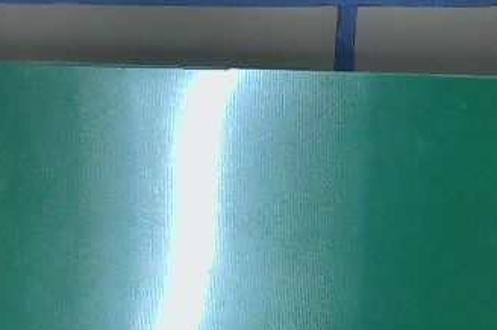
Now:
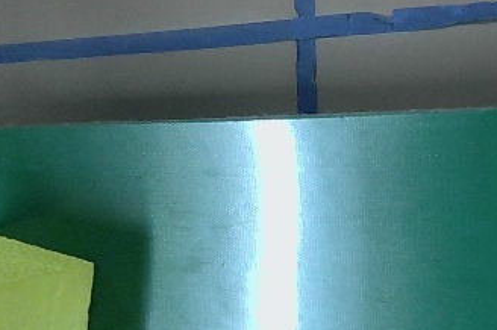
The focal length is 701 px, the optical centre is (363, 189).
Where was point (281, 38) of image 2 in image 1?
[323, 3]
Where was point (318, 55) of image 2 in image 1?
[359, 22]
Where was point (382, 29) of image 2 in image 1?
[423, 3]
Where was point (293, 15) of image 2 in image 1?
out of view
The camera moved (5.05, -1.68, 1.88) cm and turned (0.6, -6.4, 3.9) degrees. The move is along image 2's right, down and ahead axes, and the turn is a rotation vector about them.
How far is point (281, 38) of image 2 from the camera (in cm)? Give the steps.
Match in image 1: (323, 3)
Lens distortion: small
Without the rotation = (323, 3) rotated by (-0.6, 6.4, -3.9) degrees = (389, 12)
Parallax in x = 389 - 281 = 108 px
Pixels from centre = 389 - 363 = 26 px
Depth = (focal length * move right - pixels from centre * move ahead) / parallax = (701 * 5.05 - 26 * 1.88) / 108 = (3540.05 - 48.88) / 108 = 3491.17 / 108 = 32.3 cm
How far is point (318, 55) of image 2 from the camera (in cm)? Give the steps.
Match in image 1: (359, 22)
Lens distortion: small
Without the rotation = (359, 22) rotated by (-0.6, 6.4, -3.9) degrees = (426, 27)
Parallax in x = 426 - 318 = 108 px
Pixels from centre = 426 - 363 = 63 px
Depth = (focal length * move right - pixels from centre * move ahead) / parallax = (701 * 5.05 - 63 * 1.88) / 108 = (3540.05 - 118.44) / 108 = 3421.61 / 108 = 31.7 cm
